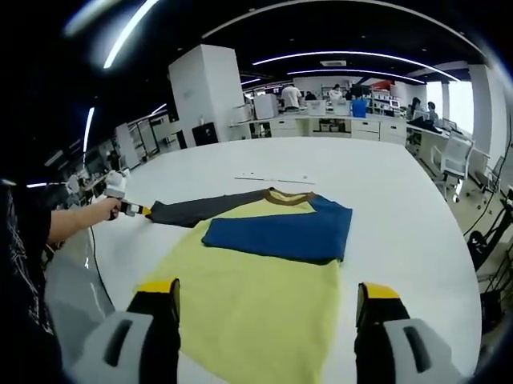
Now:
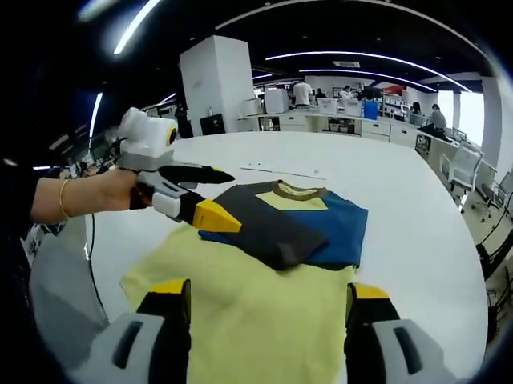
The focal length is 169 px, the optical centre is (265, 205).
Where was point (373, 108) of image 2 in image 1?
[361, 106]
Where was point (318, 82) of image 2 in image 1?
[307, 83]
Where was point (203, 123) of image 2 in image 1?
[196, 133]
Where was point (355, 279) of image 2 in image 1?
[340, 272]
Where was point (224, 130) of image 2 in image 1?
[216, 139]
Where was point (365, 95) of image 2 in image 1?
[353, 93]
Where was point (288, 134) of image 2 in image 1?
[278, 141]
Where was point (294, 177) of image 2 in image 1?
[285, 183]
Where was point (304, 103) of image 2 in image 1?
[293, 106]
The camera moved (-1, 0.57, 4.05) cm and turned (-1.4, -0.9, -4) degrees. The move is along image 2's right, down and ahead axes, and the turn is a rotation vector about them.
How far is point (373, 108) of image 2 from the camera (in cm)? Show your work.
Match in image 1: (361, 106)
Lens distortion: too large to triangulate
Estimated depth ≈ 160.4 cm
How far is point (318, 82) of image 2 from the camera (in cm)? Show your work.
Match in image 1: (307, 83)
Lens distortion: too large to triangulate
Estimated depth ≈ 506.4 cm
